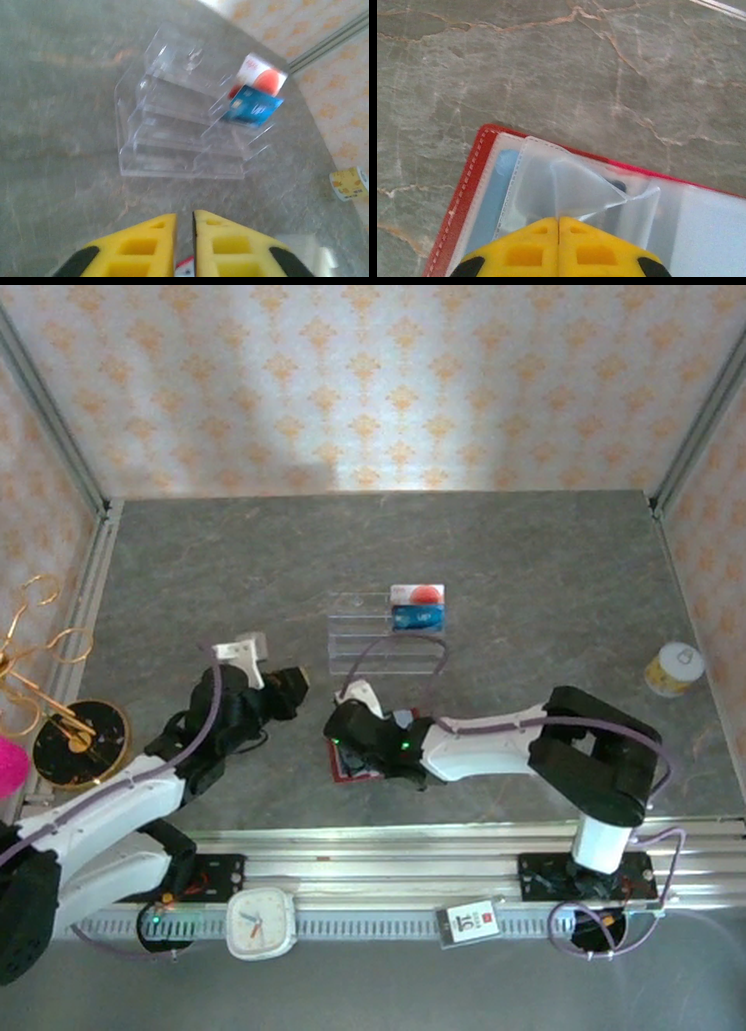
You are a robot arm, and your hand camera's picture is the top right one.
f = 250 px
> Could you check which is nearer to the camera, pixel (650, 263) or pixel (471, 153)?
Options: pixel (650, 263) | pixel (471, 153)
pixel (650, 263)
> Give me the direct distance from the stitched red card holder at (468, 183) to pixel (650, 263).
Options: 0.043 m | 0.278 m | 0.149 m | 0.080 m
0.080 m
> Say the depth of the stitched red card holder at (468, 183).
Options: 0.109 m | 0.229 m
0.109 m
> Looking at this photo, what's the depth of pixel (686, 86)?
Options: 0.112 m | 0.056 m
0.112 m
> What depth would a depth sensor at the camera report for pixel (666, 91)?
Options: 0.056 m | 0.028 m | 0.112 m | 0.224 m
0.112 m
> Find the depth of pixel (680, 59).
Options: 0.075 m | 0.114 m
0.114 m
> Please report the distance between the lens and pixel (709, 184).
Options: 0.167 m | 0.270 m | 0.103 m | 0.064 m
0.103 m
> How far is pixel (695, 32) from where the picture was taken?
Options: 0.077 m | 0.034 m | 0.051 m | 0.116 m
0.116 m
